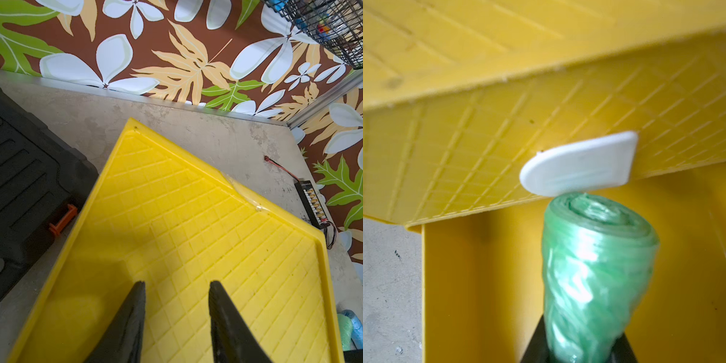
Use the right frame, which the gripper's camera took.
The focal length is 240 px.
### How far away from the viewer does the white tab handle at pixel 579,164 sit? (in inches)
2.7 in.

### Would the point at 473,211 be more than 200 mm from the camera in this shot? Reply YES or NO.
NO.

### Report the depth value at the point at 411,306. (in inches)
10.9 in.

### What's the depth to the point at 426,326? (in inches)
5.1 in.

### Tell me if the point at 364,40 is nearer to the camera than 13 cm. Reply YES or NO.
YES.

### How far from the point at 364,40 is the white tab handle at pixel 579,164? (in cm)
6.2 cm.

